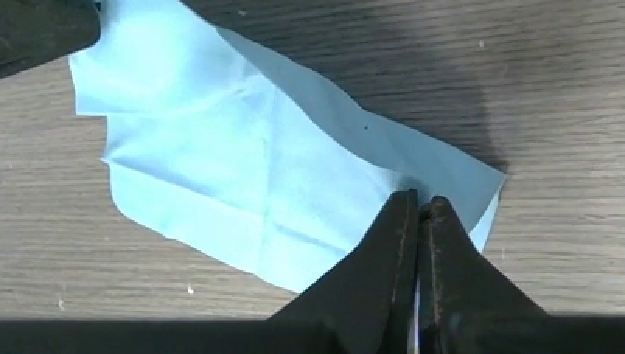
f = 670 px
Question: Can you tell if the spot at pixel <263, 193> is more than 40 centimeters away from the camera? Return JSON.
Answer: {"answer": false}

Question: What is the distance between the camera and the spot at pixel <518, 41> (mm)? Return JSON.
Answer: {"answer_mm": 160}

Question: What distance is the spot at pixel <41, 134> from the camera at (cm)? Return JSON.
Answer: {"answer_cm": 26.4}

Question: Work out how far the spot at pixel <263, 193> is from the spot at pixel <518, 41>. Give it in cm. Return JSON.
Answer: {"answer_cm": 10.1}

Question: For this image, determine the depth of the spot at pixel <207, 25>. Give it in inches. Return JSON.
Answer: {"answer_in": 6.9}

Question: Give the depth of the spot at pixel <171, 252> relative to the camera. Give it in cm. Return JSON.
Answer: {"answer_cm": 26.7}

